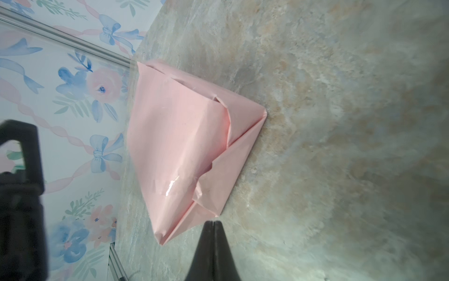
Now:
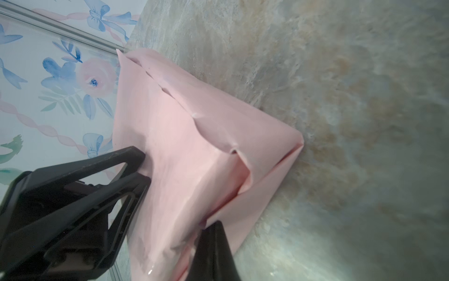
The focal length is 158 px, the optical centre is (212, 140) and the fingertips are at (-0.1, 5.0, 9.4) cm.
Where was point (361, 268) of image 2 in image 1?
[294, 184]
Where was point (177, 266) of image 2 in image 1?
[187, 192]
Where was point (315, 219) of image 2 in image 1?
[270, 162]
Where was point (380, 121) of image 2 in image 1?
[301, 95]
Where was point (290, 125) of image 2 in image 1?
[256, 105]
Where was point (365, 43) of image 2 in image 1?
[294, 52]
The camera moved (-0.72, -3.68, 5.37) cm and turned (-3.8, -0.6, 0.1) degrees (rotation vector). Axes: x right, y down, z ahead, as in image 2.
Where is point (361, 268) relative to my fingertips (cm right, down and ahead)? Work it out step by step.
Match in image 1: (294, 184)
Lens distortion: small
Corrected for the turn = (294, 184) rotated by (3.8, 0.6, -0.1) degrees = (295, 173)
Parallax in y = 173 - 268 = -95 px
Pixels from centre = 173 - 140 = 33 px
Depth = (focal length * move down - pixels from centre * move ahead) / parallax = (158 * (-3.68) - 33 * 5.37) / (-95) = (-581.44 - 177.21) / (-95) = -758.65 / (-95) = 8.0 cm
Right of the camera: about 7.6 cm
Down from the camera: about 6.1 cm
From the fingertips = (right, down, depth) - fingertips = (7.6, 6.1, 8.0) - (-0.1, 5.0, 9.4) = (7.7, 1.1, -1.4) cm
Between the fingers? no
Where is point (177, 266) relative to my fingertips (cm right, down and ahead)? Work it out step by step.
Match in image 1: (187, 192)
Lens distortion: small
Corrected for the turn = (187, 192) rotated by (3.8, 0.6, -0.1) degrees = (189, 181)
Parallax in y = 181 - 266 = -85 px
Pixels from centre = 181 - 140 = 41 px
Depth = (focal length * move down - pixels from centre * move ahead) / parallax = (158 * (-3.68) - 41 * 5.37) / (-85) = (-581.44 - 220.17) / (-85) = -801.61 / (-85) = 9.4 cm
Right of the camera: about -2.1 cm
Down from the camera: about 7.0 cm
From the fingertips = (right, down, depth) - fingertips = (-2.1, 7.0, 9.4) - (-0.1, 5.0, 9.4) = (-2.0, 2.0, 0.0) cm
Between the fingers? maybe
